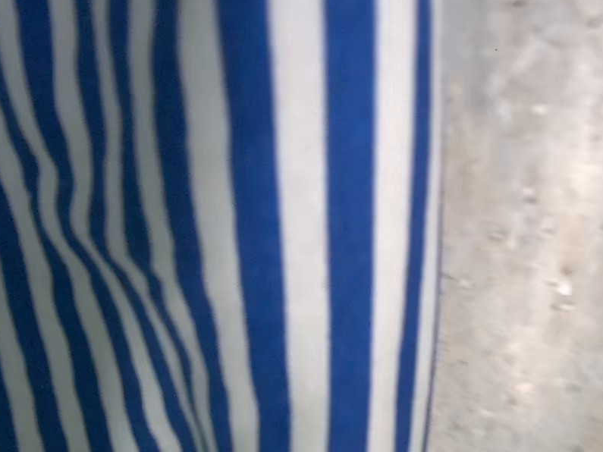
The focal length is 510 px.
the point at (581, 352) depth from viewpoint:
9.9 cm
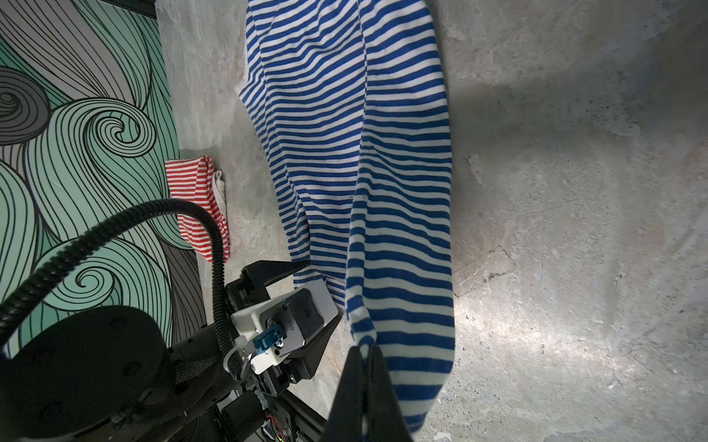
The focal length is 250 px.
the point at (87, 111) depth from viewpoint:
50.6 cm
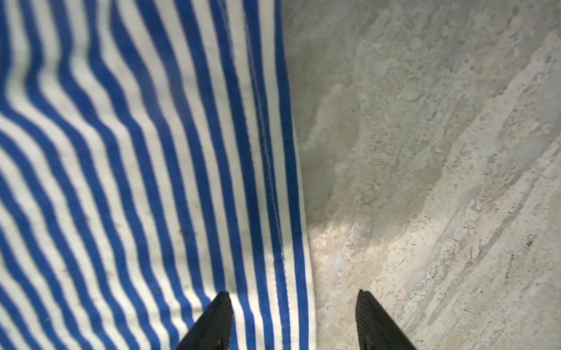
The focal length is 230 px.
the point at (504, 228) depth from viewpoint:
11.6 cm
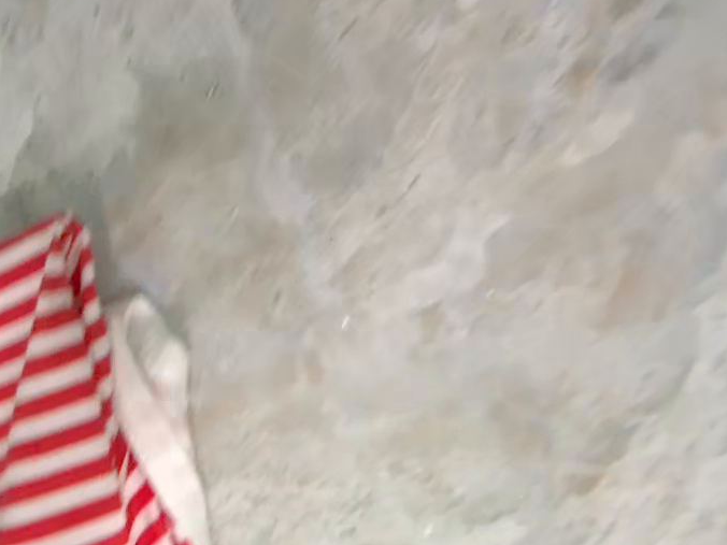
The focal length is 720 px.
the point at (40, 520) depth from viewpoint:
17.3 cm
